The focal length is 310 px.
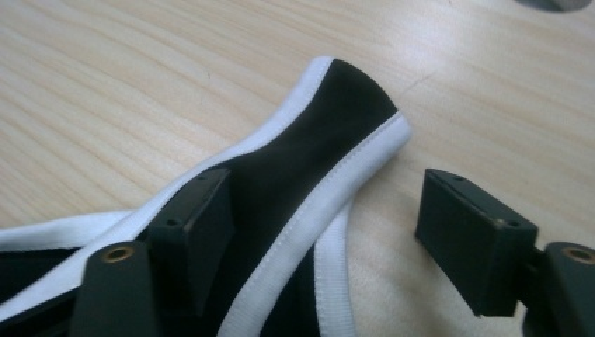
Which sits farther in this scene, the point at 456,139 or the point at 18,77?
the point at 18,77

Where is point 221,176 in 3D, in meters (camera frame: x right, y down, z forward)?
(-0.021, 0.002, 0.085)

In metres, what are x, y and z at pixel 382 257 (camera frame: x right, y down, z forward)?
(0.031, 0.032, 0.109)

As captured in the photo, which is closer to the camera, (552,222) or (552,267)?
(552,267)

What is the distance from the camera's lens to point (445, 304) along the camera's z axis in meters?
0.102

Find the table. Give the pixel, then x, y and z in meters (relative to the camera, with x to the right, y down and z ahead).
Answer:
[141,69], at (-0.078, -0.049, 0.152)

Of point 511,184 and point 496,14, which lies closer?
point 511,184

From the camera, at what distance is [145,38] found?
0.162 meters

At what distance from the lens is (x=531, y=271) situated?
0.202 feet

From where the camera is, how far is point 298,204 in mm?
90

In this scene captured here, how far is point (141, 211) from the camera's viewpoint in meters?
0.093

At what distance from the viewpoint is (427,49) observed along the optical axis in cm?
15.3

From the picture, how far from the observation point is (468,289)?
73 millimetres

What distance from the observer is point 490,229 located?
65 mm

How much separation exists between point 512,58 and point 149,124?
177 mm

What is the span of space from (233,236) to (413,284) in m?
0.064

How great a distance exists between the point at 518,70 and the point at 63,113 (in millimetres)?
217

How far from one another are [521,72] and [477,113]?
36 mm
